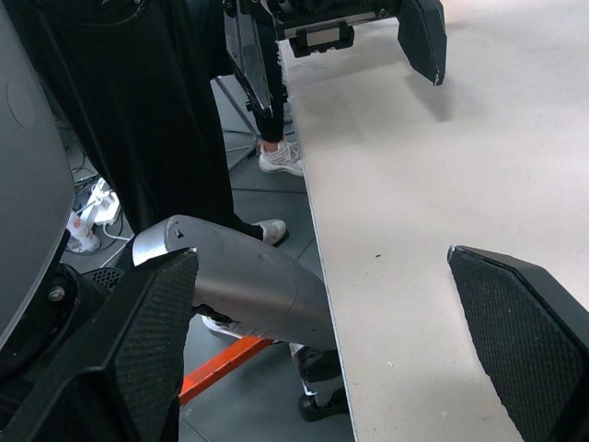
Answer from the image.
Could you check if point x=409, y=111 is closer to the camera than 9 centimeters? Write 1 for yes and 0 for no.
0
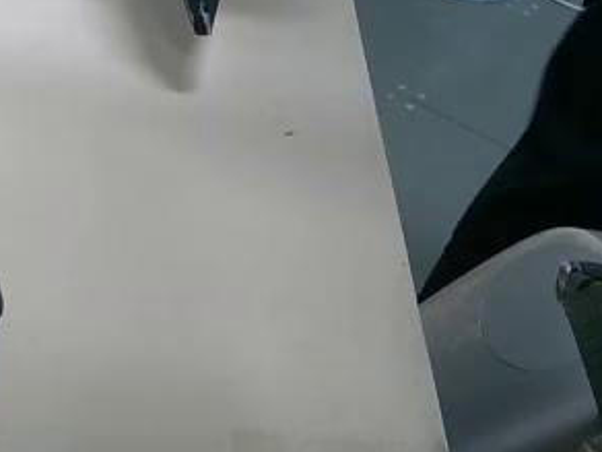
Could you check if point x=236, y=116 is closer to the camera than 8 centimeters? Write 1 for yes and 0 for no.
0
